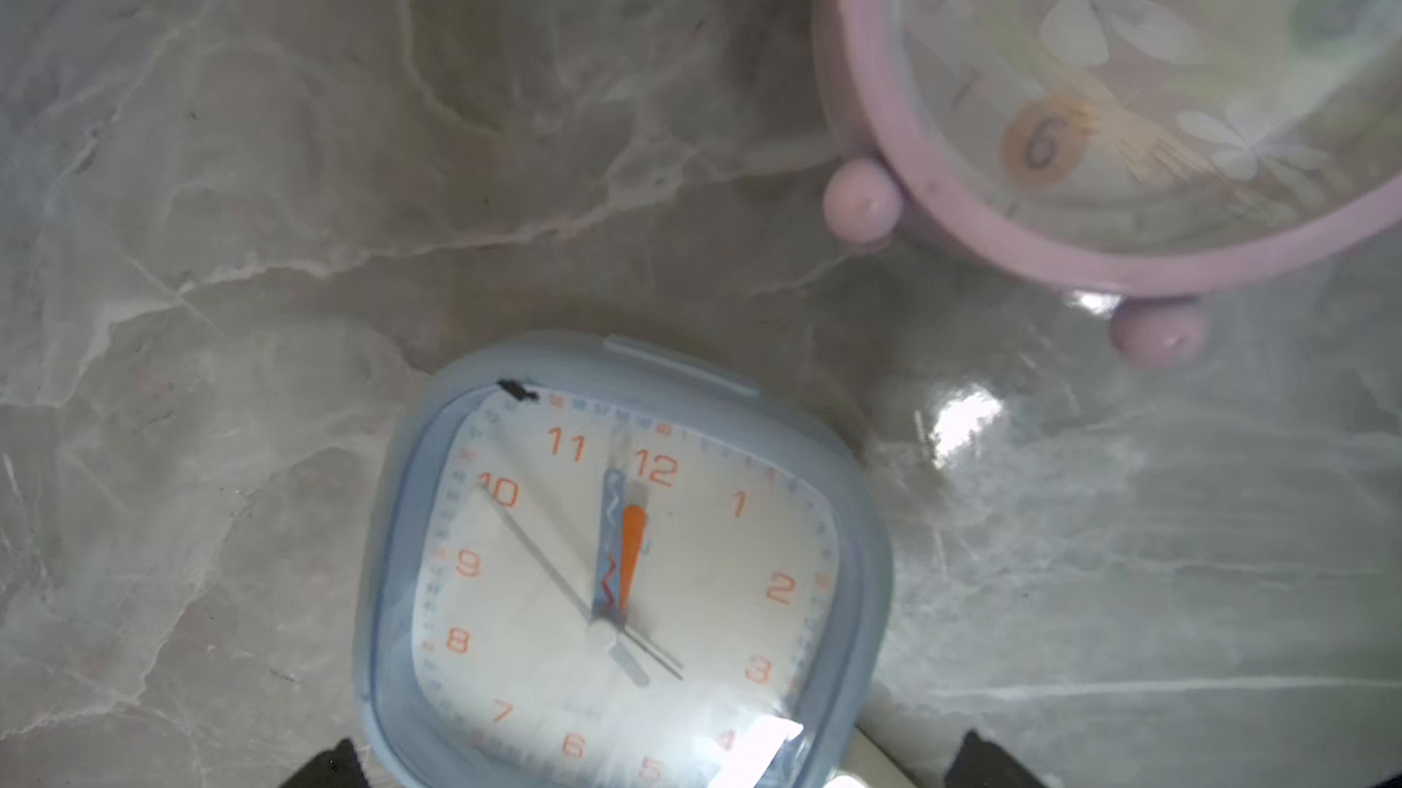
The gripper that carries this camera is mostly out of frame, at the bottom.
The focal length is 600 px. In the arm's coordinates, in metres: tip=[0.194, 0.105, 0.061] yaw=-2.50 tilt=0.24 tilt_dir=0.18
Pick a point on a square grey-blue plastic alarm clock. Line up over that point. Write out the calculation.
Square grey-blue plastic alarm clock: pixel (625, 598)
Going straight down, the gripper lands at: (672, 678)
Offset right in the image ≈ -0.009 m
Offset up in the image ≈ 0.016 m
Image right, in the arm's axes = (cos(yaw), sin(yaw)) = (cos(-2.50), sin(-2.50)) = (-0.801, -0.598)
Image up, in the arm's axes = (-sin(yaw), cos(yaw)) = (0.598, -0.801)
Move = offset right × image right + offset up × image up = -0.009 × (-0.801, -0.598) + 0.016 × (0.598, -0.801) = (0.017, -0.007) m
New position = tip + move = (0.194, 0.105) + (0.017, -0.007) = (0.211, 0.098) m
Distance to move = √(0.017² + (-0.007)²) = 0.018 m
Lined up already (within 0.02 m)? 0.018 < 0.02, so yes
